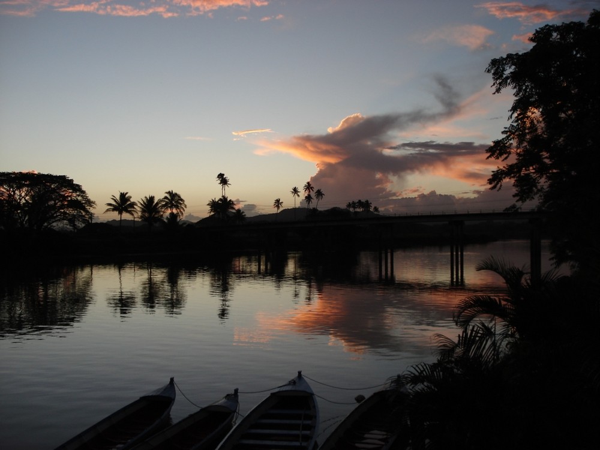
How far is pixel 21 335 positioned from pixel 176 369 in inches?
470

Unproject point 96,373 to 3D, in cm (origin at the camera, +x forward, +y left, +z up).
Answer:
(2011, 792, -579)

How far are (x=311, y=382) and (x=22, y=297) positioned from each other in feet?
111

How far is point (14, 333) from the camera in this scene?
2806 cm

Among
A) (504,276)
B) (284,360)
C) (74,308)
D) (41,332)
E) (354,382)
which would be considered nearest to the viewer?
(504,276)

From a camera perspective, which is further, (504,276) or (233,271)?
(233,271)

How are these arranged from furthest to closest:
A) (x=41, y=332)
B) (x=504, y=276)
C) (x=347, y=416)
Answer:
(x=41, y=332)
(x=347, y=416)
(x=504, y=276)

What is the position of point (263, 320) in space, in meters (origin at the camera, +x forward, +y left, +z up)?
(33.16, 2.37, -6.15)

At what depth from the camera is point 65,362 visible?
71.4 ft

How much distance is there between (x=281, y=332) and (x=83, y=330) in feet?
36.5

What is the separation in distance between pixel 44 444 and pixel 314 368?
34.4 feet

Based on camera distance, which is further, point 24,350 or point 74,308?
point 74,308

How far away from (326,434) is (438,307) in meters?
26.0

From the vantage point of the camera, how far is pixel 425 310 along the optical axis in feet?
121

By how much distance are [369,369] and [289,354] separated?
4.21 metres

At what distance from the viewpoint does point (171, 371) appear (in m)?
20.4

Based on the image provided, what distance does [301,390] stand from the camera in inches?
568

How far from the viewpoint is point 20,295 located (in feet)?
145

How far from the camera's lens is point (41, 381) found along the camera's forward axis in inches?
746

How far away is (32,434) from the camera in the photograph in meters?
13.9

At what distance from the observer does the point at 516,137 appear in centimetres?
2555

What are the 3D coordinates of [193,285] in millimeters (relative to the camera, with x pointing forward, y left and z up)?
(54281, 11212, -6348)

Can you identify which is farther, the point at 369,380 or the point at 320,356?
the point at 320,356
